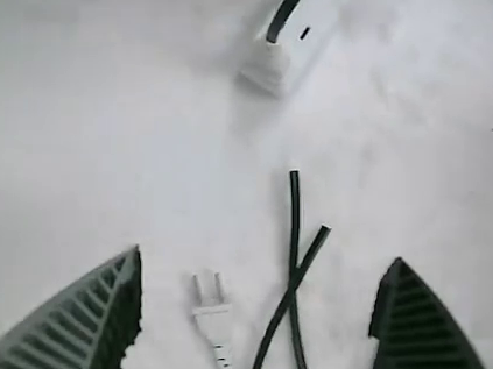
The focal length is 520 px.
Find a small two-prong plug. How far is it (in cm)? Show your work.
Pixel: (212, 311)
Edge pixels: (196, 323), (231, 323)
Apparent size = 231 - 196 = 35 px
Physical size ≈ 1.9 cm
Depth = focal length · physical size / apparent size = 520 · 1.9 / 35 = 28.2 cm
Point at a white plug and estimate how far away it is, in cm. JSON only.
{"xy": [277, 66], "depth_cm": 28.0}
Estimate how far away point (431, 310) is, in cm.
10.1
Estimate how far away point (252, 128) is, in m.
0.28
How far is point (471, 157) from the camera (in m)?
0.26
